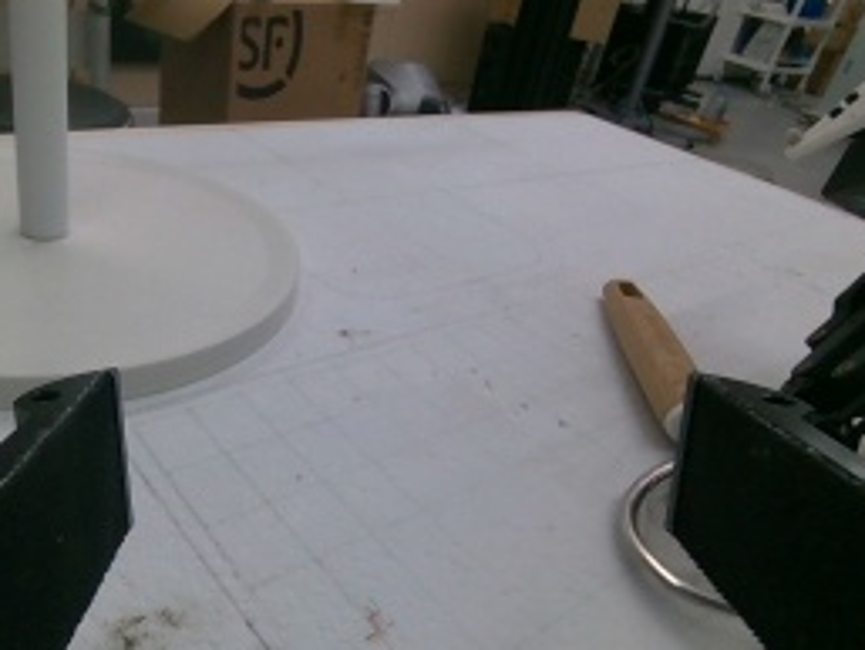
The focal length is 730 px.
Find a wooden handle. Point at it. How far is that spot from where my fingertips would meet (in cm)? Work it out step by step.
Where the fingertips would meet: pixel (392, 429), depth ≈ 11.4 cm
Wooden handle: pixel (654, 351), depth ≈ 29.1 cm
Ahead = object depth - fingertip depth = 29.1 - 11.4 = 17.7 cm
Right of the fingertips ≈ 12.0 cm
Down from the fingertips ≈ -1.9 cm
Distance = √(ahead² + right² + down²) = √(17.7² + 12.0² + (-1.9)²) = 21.5 cm
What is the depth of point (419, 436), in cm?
24.6
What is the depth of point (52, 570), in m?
0.081
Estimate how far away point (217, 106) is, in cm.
173.4
